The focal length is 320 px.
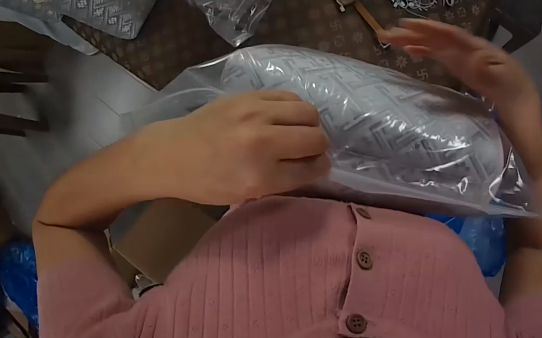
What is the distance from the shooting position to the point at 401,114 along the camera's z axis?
0.793ft

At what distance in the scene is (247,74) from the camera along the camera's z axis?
262 mm

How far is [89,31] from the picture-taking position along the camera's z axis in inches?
24.45

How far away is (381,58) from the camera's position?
52.7cm

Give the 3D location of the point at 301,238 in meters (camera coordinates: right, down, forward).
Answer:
(0.019, 0.046, 0.206)

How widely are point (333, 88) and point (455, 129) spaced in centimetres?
11.2

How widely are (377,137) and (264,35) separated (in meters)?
0.40

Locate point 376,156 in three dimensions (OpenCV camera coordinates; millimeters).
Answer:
(86, -9, 248)

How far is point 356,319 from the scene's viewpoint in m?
0.17

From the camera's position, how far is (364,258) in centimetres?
19.7

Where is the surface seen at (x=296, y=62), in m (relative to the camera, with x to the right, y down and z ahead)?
(0.022, -0.096, 0.274)

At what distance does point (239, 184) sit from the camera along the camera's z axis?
6.93 inches

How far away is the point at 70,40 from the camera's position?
1.25m

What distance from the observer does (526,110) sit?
0.770 ft
